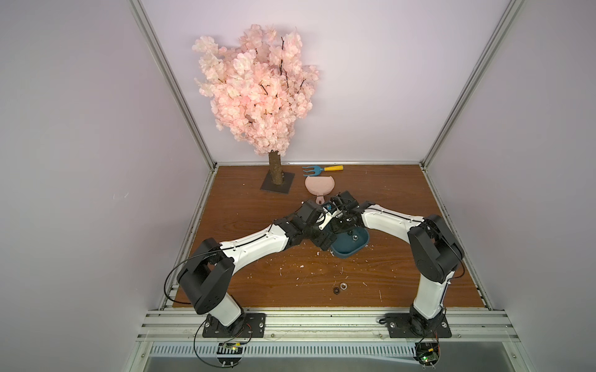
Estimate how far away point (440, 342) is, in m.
0.710
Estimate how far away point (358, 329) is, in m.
0.745
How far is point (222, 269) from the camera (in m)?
0.438
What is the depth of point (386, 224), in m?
0.601
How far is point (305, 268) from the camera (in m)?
0.875
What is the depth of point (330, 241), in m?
0.761
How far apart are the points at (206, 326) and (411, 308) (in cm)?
65.6
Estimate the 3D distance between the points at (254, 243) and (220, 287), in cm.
11.4
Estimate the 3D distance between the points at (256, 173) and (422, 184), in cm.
86.5
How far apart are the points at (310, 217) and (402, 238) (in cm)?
25.6
